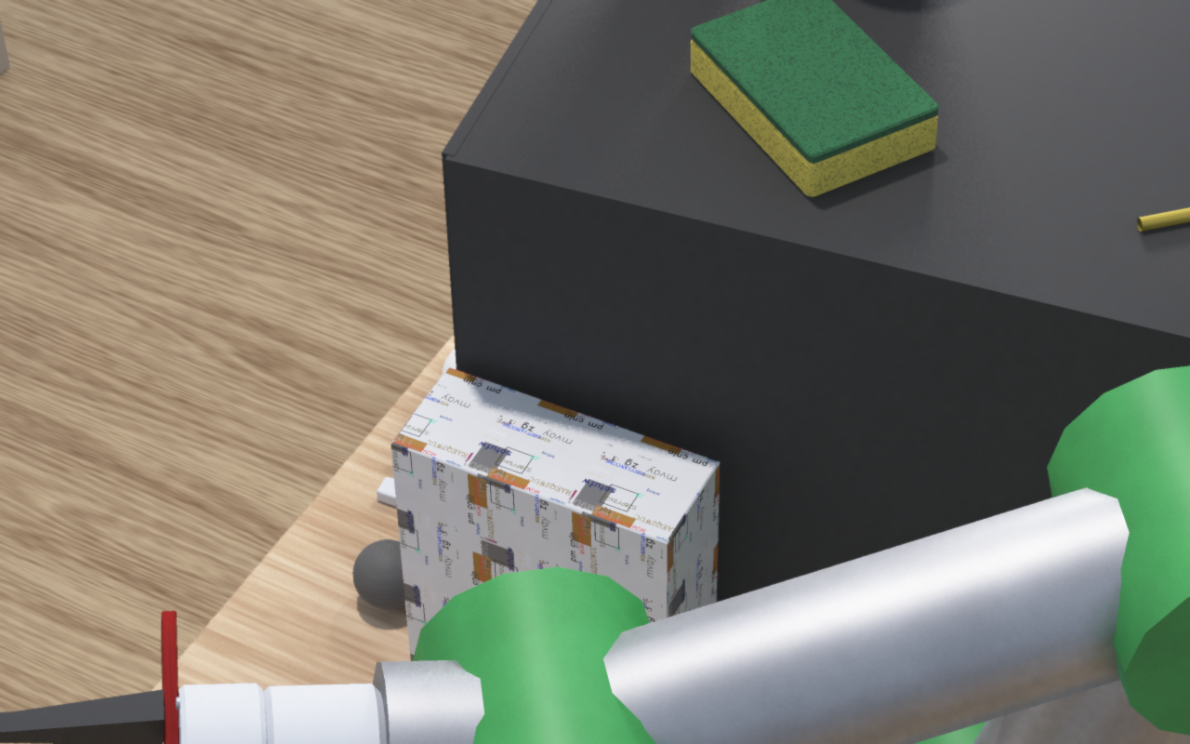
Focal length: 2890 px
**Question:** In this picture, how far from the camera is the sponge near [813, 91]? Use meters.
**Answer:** about 1.41m

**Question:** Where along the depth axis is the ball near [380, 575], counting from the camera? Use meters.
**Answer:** about 1.63m

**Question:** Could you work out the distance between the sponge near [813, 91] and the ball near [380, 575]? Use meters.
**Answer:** about 0.41m

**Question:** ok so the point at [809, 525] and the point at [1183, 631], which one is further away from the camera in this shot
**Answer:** the point at [809, 525]

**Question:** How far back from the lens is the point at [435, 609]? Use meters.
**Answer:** about 1.55m

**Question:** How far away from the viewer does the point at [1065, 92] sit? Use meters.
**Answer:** about 1.45m

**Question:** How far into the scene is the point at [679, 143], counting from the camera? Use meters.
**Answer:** about 1.43m

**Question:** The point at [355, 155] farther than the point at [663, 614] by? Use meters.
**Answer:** about 1.77m

